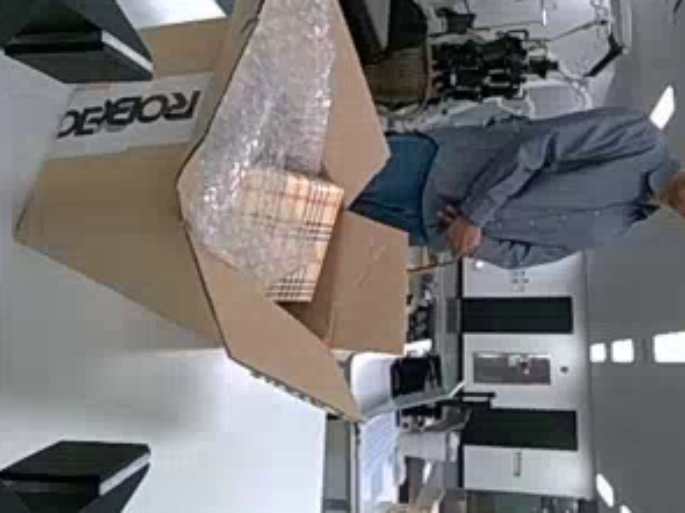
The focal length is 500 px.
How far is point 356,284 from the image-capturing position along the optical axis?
17.86 inches

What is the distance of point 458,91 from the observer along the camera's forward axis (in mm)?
3179

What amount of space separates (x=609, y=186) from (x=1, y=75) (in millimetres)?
1362

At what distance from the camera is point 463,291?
868.6 cm

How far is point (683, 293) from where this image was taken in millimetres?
4373

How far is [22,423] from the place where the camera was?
0.30m

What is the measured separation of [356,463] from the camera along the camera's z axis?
1188mm

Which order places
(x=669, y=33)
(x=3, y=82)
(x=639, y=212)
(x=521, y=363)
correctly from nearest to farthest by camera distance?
(x=3, y=82), (x=639, y=212), (x=669, y=33), (x=521, y=363)

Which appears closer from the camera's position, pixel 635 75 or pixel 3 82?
pixel 3 82

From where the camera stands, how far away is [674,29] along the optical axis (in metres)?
4.48

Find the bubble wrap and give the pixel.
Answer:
(265, 114)

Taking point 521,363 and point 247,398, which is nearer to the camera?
point 247,398

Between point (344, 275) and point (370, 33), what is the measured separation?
112.4 centimetres

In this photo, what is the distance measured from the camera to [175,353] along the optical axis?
0.42m

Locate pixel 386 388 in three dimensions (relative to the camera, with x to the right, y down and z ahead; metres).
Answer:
(0.130, 0.383, 1.442)

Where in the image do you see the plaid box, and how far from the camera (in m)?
(305, 235), 0.368 m

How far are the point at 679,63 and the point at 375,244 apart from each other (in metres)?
5.31

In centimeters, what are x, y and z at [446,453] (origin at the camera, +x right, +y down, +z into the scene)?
(33.9, 63.9, 158.7)

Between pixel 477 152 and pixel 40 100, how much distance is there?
124.9cm

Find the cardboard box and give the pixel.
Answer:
[110, 219]
